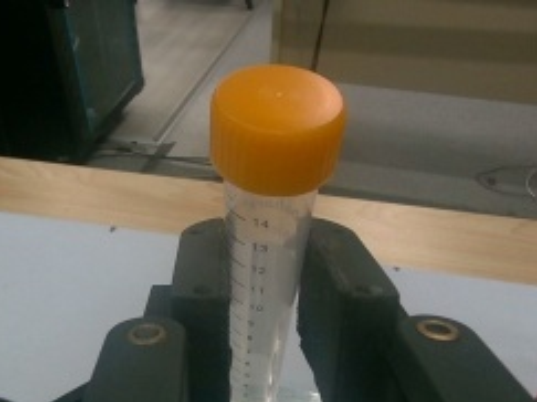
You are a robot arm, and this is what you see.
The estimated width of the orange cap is 1.8 cm.
